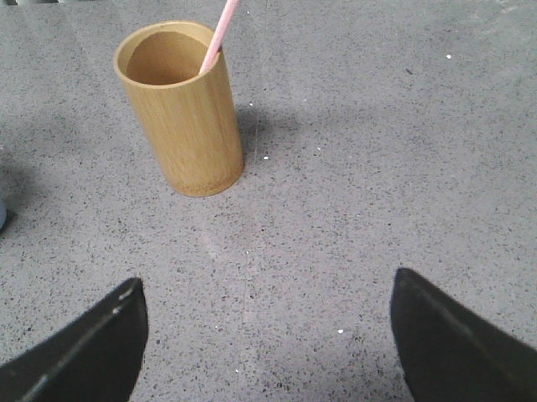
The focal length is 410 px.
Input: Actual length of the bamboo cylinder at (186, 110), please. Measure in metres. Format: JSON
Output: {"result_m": 0.146}
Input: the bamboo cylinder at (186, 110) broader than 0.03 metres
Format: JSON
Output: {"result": true}
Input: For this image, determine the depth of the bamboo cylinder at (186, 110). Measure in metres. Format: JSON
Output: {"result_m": 0.296}
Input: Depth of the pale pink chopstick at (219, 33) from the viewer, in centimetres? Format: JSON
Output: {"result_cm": 28.4}
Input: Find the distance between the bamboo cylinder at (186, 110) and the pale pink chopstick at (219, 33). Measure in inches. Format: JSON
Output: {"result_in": 2.3}
